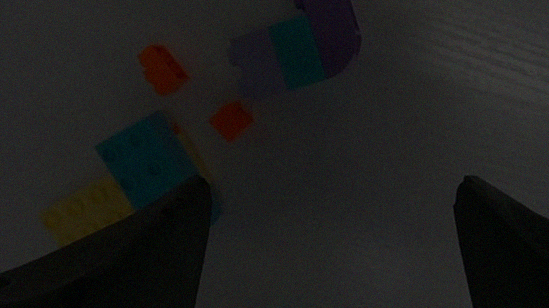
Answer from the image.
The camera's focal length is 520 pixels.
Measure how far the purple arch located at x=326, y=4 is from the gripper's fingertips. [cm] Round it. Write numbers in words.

Eleven centimetres

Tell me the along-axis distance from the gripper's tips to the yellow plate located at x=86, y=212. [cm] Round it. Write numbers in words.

Six centimetres

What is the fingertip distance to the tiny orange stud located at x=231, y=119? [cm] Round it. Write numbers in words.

Thirteen centimetres

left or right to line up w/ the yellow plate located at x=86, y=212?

Left

